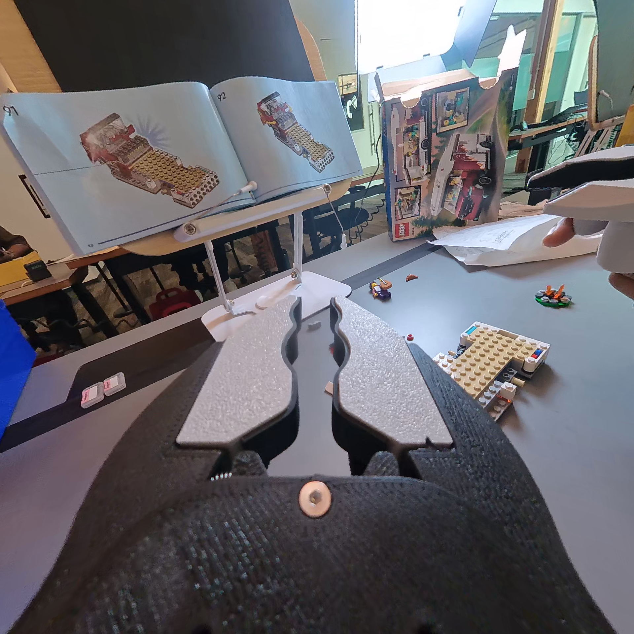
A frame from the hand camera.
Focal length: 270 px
Please compare pixel x=470, y=48 and pixel x=118, y=428 and say which is nearer to the camera.
Answer:
Pixel x=118, y=428
How far is pixel x=295, y=386 from me, looking through this camera? Round it. Spell it out.
Answer:
Eight centimetres
Depth reading at pixel x=204, y=390? Round it. Spell it out.
Answer:
Eight centimetres
Is it the case that pixel x=106, y=461 is closer to the camera than pixel x=619, y=6? (yes/no)
Answer:
Yes
Roughly how far is pixel x=106, y=461 from pixel x=511, y=18 in the actual scene? Round it. Spell it out.
Answer:
Seven hundred nineteen centimetres
From the camera, how far is pixel x=511, y=18? Round it. Spell it out.
Answer:
Four hundred twenty-nine centimetres
So how far is pixel x=619, y=6 from pixel x=204, y=390? Round it. Spell it out.
Answer:
One hundred forty centimetres
